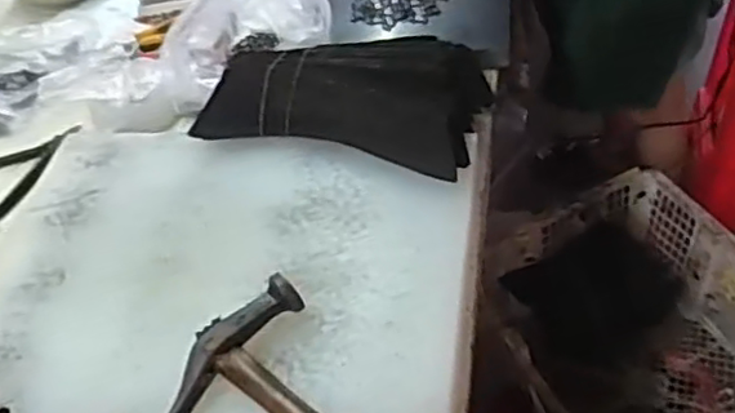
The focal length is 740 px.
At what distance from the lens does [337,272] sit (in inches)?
25.03

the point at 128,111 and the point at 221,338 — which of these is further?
the point at 128,111

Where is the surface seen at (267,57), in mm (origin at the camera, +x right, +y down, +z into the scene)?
(-86, -142, 756)

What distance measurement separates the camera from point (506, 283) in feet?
3.398

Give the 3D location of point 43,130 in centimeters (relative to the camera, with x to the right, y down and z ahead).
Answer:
(-33.1, -8.0, 91.1)

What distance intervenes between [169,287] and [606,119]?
1110 mm

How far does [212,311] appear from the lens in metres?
0.645

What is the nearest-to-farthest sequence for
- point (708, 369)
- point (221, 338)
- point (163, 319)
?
point (221, 338) < point (163, 319) < point (708, 369)

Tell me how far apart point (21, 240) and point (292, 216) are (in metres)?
0.237

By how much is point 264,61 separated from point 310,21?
4.83 inches

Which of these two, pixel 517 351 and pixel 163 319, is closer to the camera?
pixel 163 319

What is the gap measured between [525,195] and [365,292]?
103.8 cm

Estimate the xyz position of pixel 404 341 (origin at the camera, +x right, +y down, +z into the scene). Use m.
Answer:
(0.032, 0.105, 0.585)

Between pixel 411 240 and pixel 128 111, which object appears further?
pixel 128 111

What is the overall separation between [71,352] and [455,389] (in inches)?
11.84

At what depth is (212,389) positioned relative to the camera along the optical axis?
1.971 ft

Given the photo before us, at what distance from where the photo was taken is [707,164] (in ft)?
4.483

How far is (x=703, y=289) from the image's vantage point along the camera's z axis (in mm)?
1001

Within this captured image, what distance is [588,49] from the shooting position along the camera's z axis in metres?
0.987

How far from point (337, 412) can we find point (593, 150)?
1.194 meters

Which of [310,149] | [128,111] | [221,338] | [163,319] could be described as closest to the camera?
[221,338]

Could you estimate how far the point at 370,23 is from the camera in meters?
0.876

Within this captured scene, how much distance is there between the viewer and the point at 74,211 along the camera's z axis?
2.456 feet
